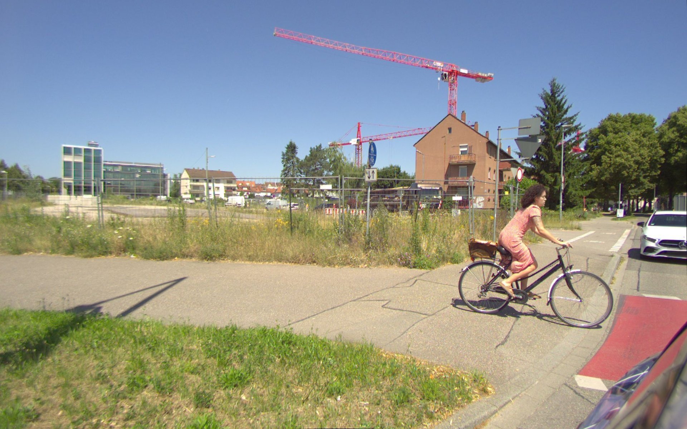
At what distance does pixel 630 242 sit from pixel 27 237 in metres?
21.6

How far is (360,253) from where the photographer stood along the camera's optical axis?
815 cm

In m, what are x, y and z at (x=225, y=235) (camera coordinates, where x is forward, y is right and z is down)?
(8.41, -2.69, 0.56)

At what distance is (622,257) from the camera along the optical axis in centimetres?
984

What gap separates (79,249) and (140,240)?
1644mm

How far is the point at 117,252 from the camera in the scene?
8.65m

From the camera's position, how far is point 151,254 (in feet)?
26.5

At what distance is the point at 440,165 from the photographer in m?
47.7

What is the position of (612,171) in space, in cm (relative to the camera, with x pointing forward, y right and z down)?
(5401, 4158, -575)

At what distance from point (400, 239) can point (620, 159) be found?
61242 millimetres

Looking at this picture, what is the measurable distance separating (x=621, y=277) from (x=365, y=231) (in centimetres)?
574

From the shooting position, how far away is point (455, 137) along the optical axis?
46.7 metres

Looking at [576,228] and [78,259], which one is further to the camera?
[576,228]

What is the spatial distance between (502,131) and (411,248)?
523 cm

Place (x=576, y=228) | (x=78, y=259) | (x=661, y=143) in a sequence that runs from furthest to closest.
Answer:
(x=661, y=143) → (x=576, y=228) → (x=78, y=259)

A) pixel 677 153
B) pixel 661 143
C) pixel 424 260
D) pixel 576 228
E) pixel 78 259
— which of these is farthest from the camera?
pixel 677 153

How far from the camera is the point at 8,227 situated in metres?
9.46

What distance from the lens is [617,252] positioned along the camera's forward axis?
11.6 m

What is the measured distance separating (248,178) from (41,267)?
4.68m

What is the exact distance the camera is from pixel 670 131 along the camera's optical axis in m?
55.8

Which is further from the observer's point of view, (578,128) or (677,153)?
(677,153)

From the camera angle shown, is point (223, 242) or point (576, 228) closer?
point (223, 242)

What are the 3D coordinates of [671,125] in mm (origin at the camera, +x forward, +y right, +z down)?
(55601, 51987, -12852)
